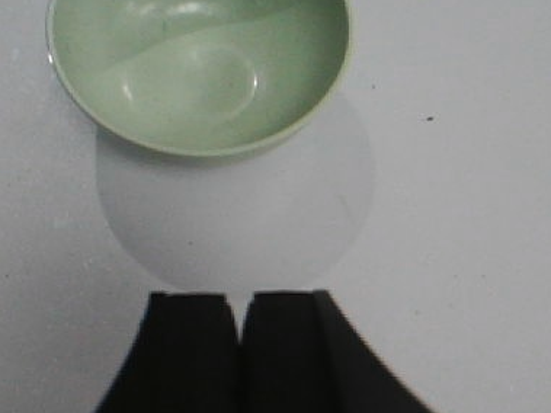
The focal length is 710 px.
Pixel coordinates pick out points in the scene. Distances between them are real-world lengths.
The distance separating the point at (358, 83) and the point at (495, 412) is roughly 16.7 centimeters.
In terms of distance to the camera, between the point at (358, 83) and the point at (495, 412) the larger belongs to the point at (358, 83).
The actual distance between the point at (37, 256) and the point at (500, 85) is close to 24.9 centimeters.
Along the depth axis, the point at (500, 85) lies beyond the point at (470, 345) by 5.0 centimeters.
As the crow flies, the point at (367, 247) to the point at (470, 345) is 6.1 centimeters.
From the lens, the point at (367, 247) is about 34.2 centimeters away.
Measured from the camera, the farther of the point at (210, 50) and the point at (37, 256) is the point at (210, 50).
